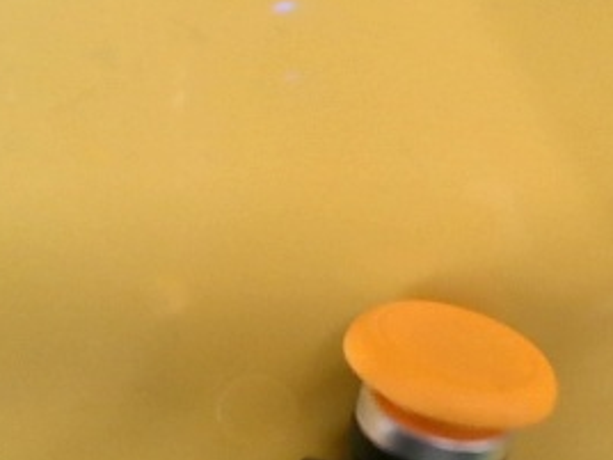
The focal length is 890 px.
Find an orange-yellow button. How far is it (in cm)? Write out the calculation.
Pixel: (447, 367)
Edges: (345, 346), (555, 393)
Size in the image = √((555 − 345)² + (393 − 346)²) = 215 px
Physical size ≈ 3.7 cm
Distance = focal length × physical size ÷ size in the image = 890 × 3.7 ÷ 215 = 15.3 cm
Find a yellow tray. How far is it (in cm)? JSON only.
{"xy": [156, 49], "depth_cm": 15.4}
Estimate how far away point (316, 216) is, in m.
0.17
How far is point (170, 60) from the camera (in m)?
0.15
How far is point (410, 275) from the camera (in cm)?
17.4
